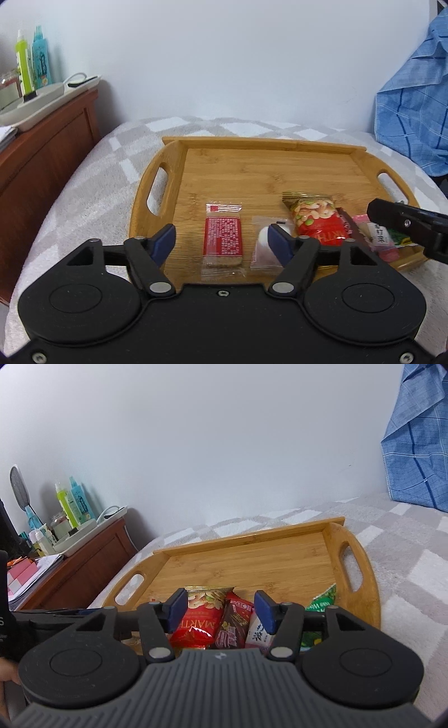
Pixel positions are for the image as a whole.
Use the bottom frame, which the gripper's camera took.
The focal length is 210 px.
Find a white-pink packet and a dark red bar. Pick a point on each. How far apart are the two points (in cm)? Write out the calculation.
White-pink packet: pixel (256, 632), depth: about 17.0 cm
Dark red bar: pixel (233, 622), depth: about 18.7 cm
Offset in the image plane: about 1.9 cm
Depth offset = 18.7 - 17.0 = 1.7 cm
Straight-line distance = sqrt(offset in the image plane^2 + depth offset^2) = sqrt(1.9^2 + 1.7^2) = 2.5 cm
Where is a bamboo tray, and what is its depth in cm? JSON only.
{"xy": [252, 565], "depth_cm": 30.5}
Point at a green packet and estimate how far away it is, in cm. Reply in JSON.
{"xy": [322, 602], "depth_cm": 16.0}
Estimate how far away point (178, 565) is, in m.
0.385
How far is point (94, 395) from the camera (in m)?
0.487
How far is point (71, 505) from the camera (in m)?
0.596
